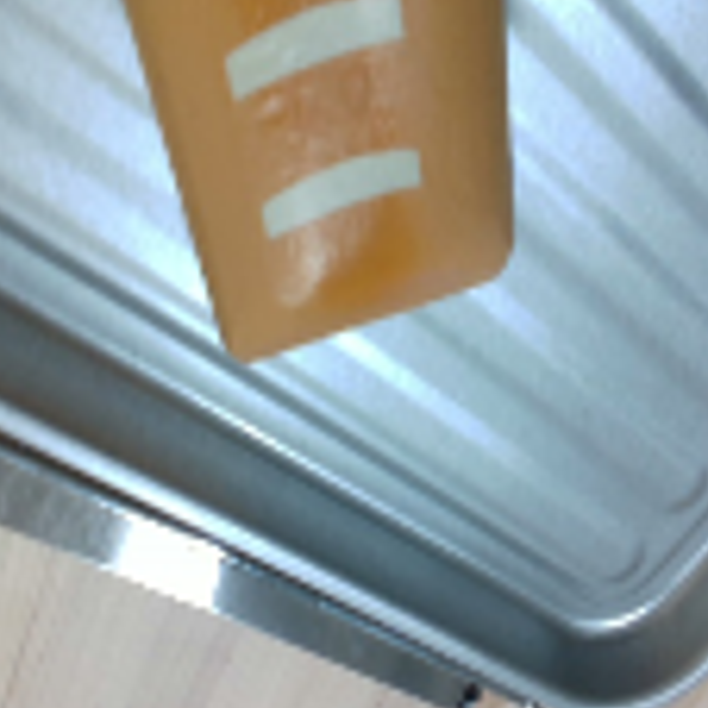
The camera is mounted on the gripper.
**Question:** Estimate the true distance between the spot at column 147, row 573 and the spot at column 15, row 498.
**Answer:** About 40 mm

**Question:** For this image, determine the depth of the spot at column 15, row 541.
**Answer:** About 268 mm

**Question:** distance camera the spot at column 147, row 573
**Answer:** About 228 mm

